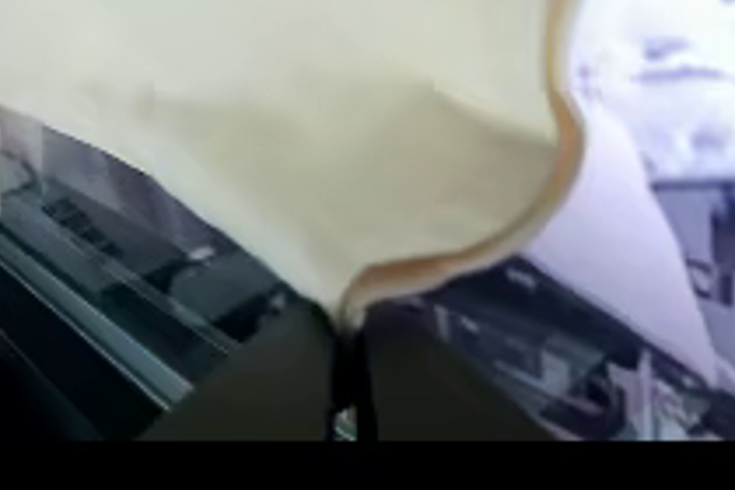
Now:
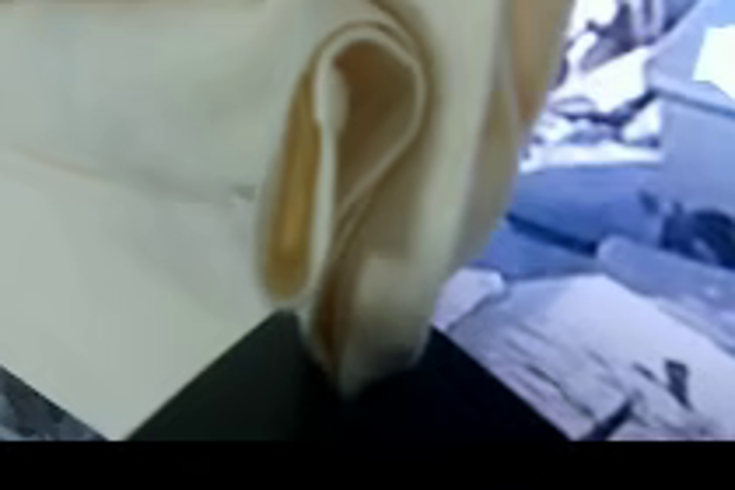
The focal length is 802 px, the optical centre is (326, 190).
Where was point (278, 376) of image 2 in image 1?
on the gripper
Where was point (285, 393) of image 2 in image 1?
on the gripper
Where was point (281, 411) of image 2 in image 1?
on the gripper
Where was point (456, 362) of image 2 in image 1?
on the gripper
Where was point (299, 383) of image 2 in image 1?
on the gripper
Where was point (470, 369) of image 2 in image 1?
on the gripper
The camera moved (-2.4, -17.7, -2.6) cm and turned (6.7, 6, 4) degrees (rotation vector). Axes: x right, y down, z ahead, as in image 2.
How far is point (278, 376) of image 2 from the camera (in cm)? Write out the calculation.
Match in image 1: it moves with the camera, so can't triangulate
Depth by eye ≈ 11.5 cm
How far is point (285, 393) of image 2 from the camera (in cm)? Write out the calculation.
Match in image 1: it moves with the camera, so can't triangulate
Depth by eye ≈ 11.1 cm
